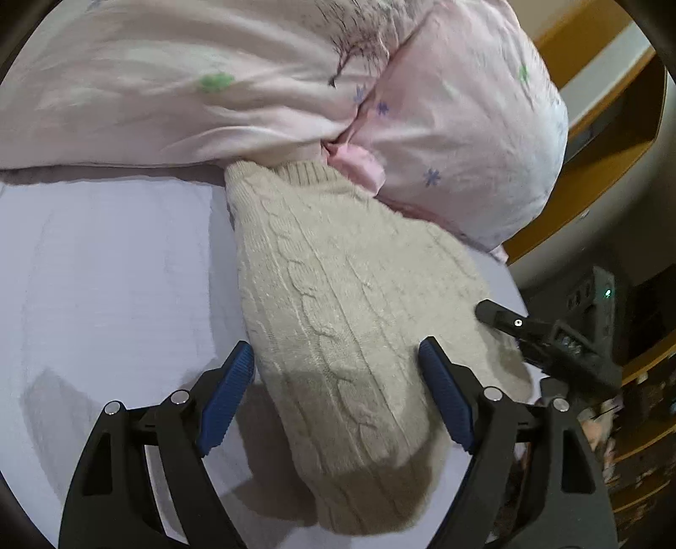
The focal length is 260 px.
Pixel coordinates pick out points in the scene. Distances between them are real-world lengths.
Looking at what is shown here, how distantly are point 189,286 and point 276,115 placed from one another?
0.446 ft

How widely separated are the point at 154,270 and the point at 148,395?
0.233ft

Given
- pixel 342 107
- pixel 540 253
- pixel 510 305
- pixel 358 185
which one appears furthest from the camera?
pixel 540 253

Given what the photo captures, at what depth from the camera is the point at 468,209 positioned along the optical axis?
1.116ft

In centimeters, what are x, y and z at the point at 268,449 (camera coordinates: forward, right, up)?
(11.2, -3.5, -8.9)

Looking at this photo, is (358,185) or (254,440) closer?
(254,440)

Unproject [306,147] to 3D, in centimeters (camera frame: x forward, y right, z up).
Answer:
(19.4, -2.4, 10.8)

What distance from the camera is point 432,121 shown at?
220 millimetres

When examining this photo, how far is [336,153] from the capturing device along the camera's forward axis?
24.6 cm

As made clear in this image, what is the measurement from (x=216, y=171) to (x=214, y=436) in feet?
0.638

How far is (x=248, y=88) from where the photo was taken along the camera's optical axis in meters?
0.135

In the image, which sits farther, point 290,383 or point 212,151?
point 212,151

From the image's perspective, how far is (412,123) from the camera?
23.0 cm

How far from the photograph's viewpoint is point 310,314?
118 mm

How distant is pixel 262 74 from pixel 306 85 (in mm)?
39

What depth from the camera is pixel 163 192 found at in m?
0.151

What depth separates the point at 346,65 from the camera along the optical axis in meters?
0.162
